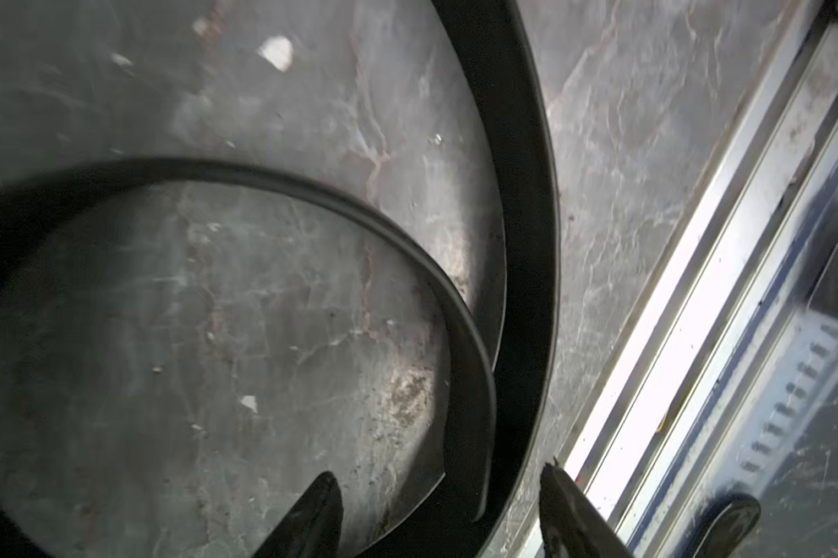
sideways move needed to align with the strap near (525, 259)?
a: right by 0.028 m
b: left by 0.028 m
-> a
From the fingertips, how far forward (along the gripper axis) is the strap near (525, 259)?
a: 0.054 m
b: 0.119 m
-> a
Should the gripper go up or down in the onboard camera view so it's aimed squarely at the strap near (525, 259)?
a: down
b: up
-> b
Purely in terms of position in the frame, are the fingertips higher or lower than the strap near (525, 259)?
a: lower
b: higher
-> a
